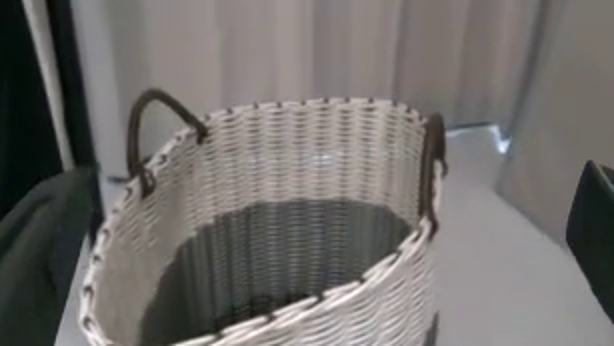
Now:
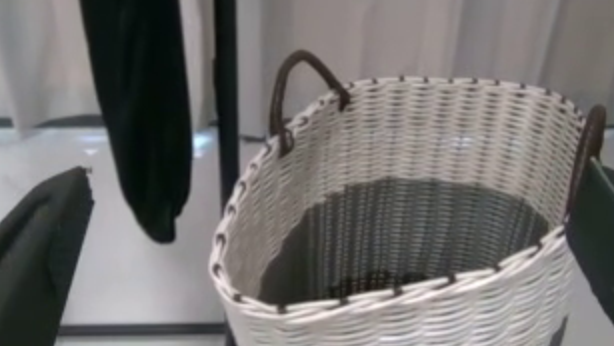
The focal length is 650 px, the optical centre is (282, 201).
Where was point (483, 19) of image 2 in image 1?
[330, 39]
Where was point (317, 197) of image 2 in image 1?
[187, 232]
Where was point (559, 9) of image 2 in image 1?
[398, 23]
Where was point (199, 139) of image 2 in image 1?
hidden
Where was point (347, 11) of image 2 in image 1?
[199, 42]
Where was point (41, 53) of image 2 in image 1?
out of view
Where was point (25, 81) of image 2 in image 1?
out of view
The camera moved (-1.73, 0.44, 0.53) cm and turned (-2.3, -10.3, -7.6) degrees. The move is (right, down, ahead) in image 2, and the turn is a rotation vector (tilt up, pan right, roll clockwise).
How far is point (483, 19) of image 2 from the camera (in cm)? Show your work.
Same point in image 1: (330, 39)
Lens distortion: small
Corrected for the turn = (330, 39) rotated by (2.3, 10.3, 7.6) degrees = (475, 21)
Disparity in x = 475 - 483 = -8 px, too small to triangulate
Depth by eye ~ 143.4 cm
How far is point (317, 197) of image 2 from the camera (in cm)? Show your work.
Same point in image 1: (187, 232)
Lens distortion: small
Corrected for the turn = (187, 232) rotated by (2.3, 10.3, 7.6) degrees = (303, 201)
Disparity in x = 303 - 317 = -14 px
Pixels from centre = 303 - 282 = 21 px
Depth = (focal length * move right - pixels from centre * move ahead) / disparity = (650 * (-1.73) - 21 * 0.53) / (-14) = (-1124.5 - 11.13) / (-14) = -1135.63 / (-14) = 81.1 cm
